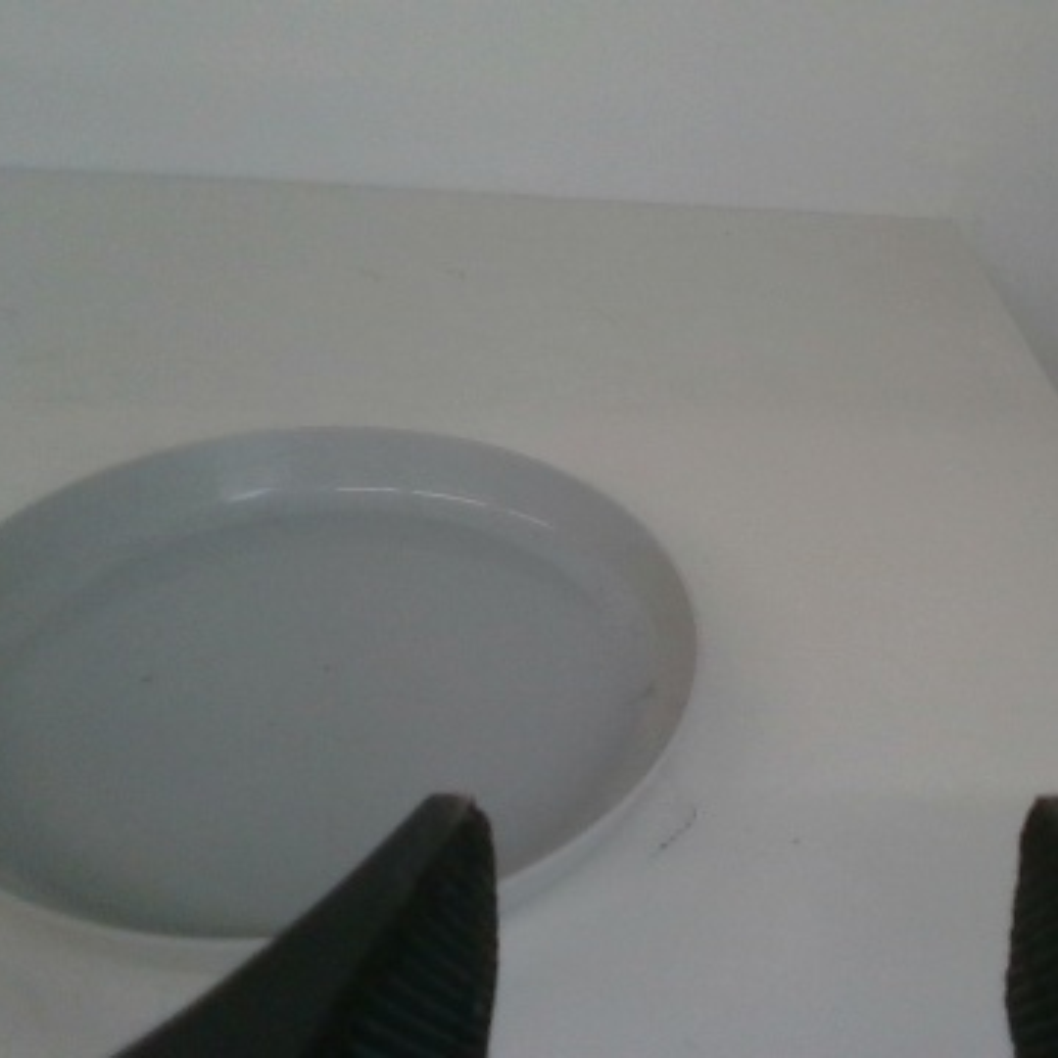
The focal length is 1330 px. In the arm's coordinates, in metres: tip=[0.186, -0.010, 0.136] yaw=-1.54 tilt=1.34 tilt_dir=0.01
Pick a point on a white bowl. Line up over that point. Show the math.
White bowl: at (304, 627)
Where the gripper would land: below the image
Error right in the image: about -0.099 m
Error up in the image: about 0.195 m
Image right, in the arm's axes = (cos(yaw), sin(yaw)) = (cos(-1.54), sin(-1.54)) = (0.031, -1.000)
Image up, in the arm's axes = (-sin(yaw), cos(yaw)) = (1.000, 0.031)
Move = error right * image right + error up * image up = -0.099 * (0.031, -1.000) + 0.195 * (1.000, 0.031) = (0.192, 0.105) m
New position = tip + move = (0.186, -0.010) + (0.192, 0.105) = (0.378, 0.095) m
Length of the move = sqrt(0.192^2 + 0.105^2) = 0.219 m
Lined up to begin with (within 0.02 m)? 0.219 >= 0.02, so no
